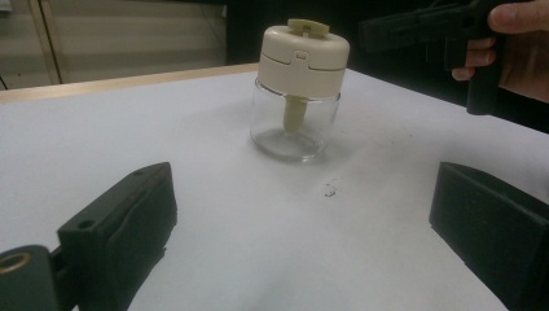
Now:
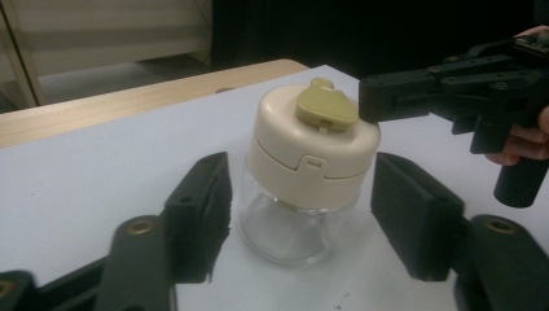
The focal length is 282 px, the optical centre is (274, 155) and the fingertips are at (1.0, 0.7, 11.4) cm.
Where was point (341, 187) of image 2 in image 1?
[322, 78]
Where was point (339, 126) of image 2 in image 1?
[316, 30]
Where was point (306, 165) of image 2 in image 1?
[295, 59]
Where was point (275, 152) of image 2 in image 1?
[275, 55]
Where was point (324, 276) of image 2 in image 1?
[317, 170]
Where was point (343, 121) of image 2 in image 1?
[319, 26]
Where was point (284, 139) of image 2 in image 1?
[280, 43]
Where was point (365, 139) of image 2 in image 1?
[337, 43]
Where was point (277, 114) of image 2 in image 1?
[277, 32]
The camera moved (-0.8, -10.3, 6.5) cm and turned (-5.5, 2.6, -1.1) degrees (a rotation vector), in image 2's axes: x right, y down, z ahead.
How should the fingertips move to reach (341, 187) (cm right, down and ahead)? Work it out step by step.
In image 1: (322, 78)
Lens distortion: small
Corrected for the turn = (322, 78) rotated by (5.5, -2.6, 1.1) degrees = (312, 50)
Disparity in y = 50 - 187 = -137 px
Pixels from centre = 50 - 155 = -105 px
Depth = (focal length * move down - pixels from centre * move ahead) / disparity = (282 * (-10.3) - (-105) * 6.5) / (-137) = (-2904.6 - (-682.5)) / (-137) = -2222.1 / (-137) = 16.2 cm
Right of the camera = (x - centre x) * depth / focal length = (341 - 274) * 16.2 / 282 = 3.8 cm
Down from the camera = (y - centre y) * depth / focal length = (187 - 155) * 16.2 / 282 = 1.8 cm
Offset = (right, down, depth) - fingertips = (3.8, 1.8, 16.2) - (1.0, 0.7, 11.4) = (2.8, 1.1, 4.8) cm
Between the fingers? no
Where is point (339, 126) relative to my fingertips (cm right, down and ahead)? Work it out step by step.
In image 1: (316, 30)
Lens distortion: small
Corrected for the turn = (316, 30) rotated by (5.5, -2.6, 1.1) degrees = (307, -2)
Disparity in y = -2 - 126 = -128 px
Pixels from centre = -2 - 155 = -157 px
Depth = (focal length * move down - pixels from centre * move ahead) / disparity = (282 * (-10.3) - (-157) * 6.5) / (-128) = (-2904.6 - (-1020.5)) / (-128) = -1884.1 / (-128) = 14.7 cm
Right of the camera = (x - centre x) * depth / focal length = (339 - 274) * 14.7 / 282 = 3.4 cm
Down from the camera = (y - centre y) * depth / focal length = (126 - 155) * 14.7 / 282 = -1.5 cm
Offset = (right, down, depth) - fingertips = (3.4, -1.5, 14.7) - (1.0, 0.7, 11.4) = (2.4, -2.2, 3.3) cm
Between the fingers? no
